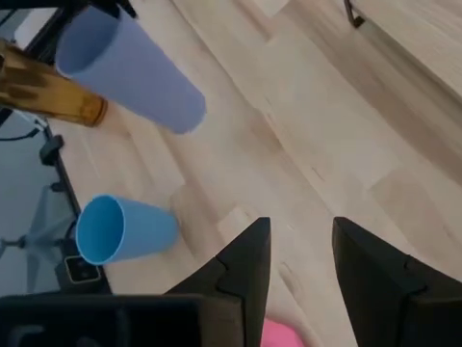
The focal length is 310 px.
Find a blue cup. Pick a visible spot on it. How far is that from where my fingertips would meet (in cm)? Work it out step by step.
Where the fingertips would meet: pixel (307, 229), depth ~ 10.9 cm
Blue cup: pixel (126, 229), depth ~ 33.6 cm
Forward = object depth - fingertip depth = 33.6 - 10.9 = 22.7 cm
Right of the fingertips ~ -17.2 cm
Down from the fingertips ~ 3.9 cm
Distance = sqrt(forward**2 + right**2 + down**2) = sqrt(22.7**2 + (-17.2)**2 + 3.9**2) = 28.7 cm
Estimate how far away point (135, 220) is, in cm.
35.2
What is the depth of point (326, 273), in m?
0.34
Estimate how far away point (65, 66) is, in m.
0.26
